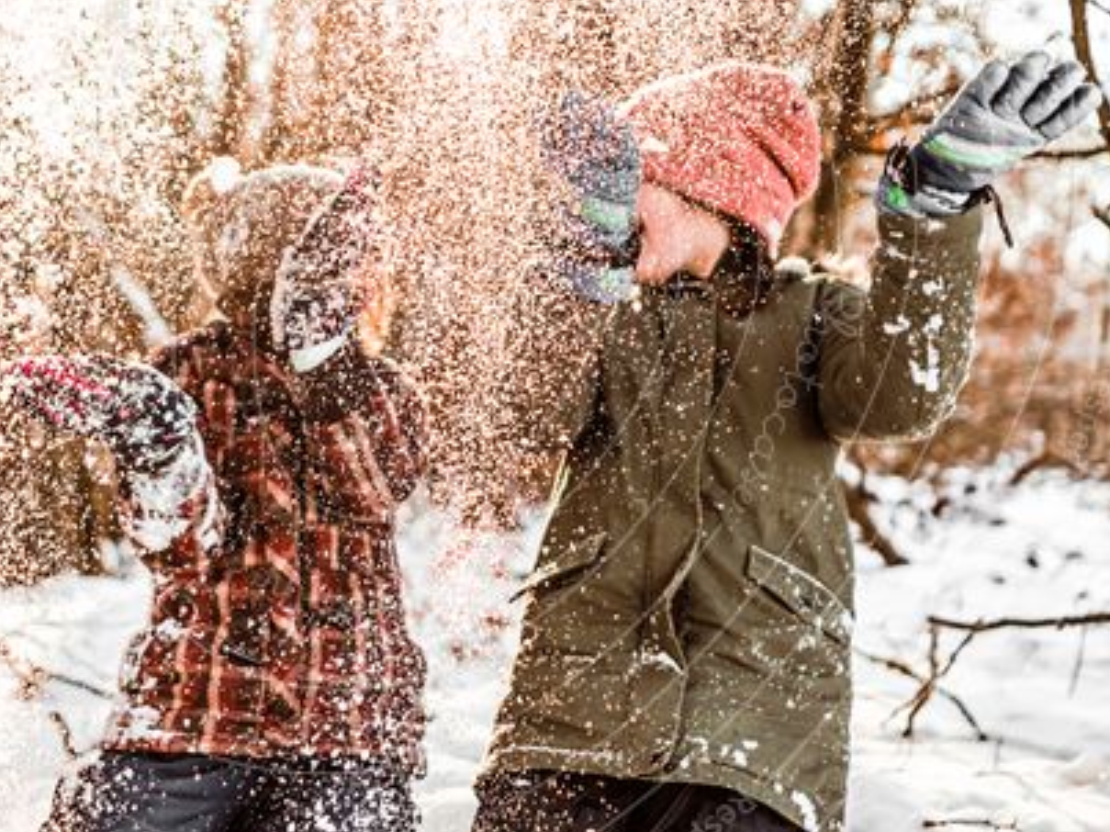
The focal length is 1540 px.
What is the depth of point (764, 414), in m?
1.580
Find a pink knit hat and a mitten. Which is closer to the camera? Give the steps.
Pink knit hat: pixel (731, 141), depth ~ 162.0 cm
Mitten: pixel (984, 136), depth ~ 134.0 cm
Compare the depths: 134.0 < 162.0
Closer to the camera: mitten
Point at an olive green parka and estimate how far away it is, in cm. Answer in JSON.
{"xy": [723, 519], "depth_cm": 157.7}
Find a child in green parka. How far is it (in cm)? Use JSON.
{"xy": [703, 535], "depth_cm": 157.7}
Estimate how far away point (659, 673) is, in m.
1.562
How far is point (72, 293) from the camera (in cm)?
180.9
